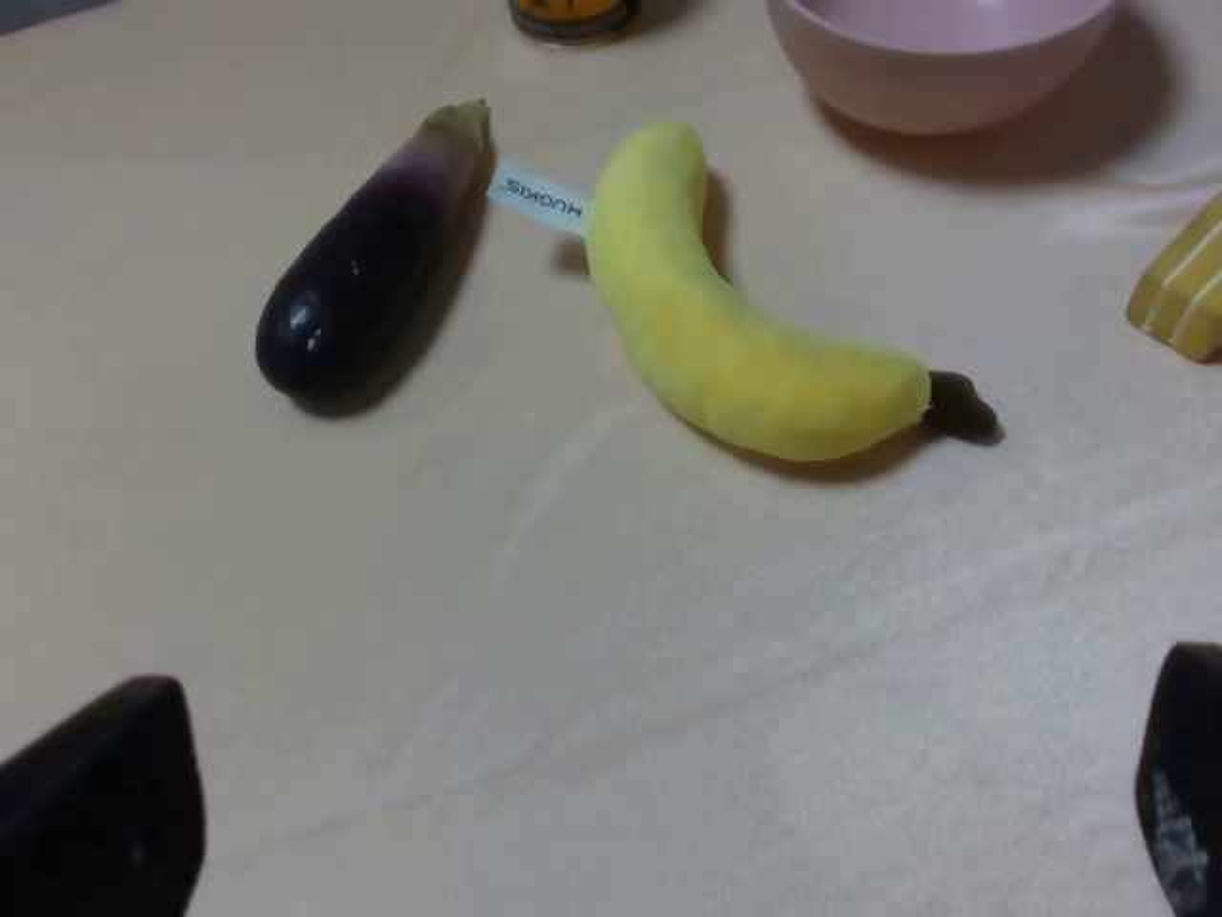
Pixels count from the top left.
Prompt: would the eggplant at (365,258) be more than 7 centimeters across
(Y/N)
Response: N

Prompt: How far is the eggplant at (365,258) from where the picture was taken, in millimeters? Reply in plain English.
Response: In camera coordinates, the eggplant at (365,258) has a depth of 438 millimeters.

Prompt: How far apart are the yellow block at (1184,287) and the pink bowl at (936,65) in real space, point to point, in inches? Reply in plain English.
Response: The distance separating the yellow block at (1184,287) and the pink bowl at (936,65) is roughly 5 inches.

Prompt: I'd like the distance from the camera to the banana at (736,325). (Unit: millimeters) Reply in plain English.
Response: The camera sees the banana at (736,325) at a depth of 396 millimeters.

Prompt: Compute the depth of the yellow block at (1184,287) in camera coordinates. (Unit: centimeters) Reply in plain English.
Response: Measured from the camera, the yellow block at (1184,287) is 41 centimeters away.

